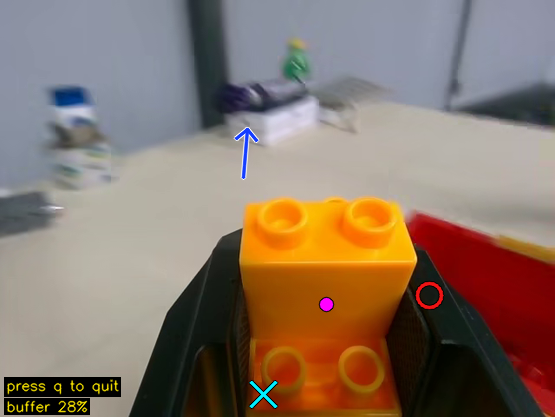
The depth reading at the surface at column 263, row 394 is 0.07 m.
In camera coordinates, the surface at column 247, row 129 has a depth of 0.64 m.
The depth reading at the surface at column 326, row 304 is 0.07 m.
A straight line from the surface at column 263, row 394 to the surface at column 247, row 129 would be 0.60 m long.
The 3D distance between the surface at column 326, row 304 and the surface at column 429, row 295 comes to 0.02 m.
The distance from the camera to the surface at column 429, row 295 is 0.07 m.
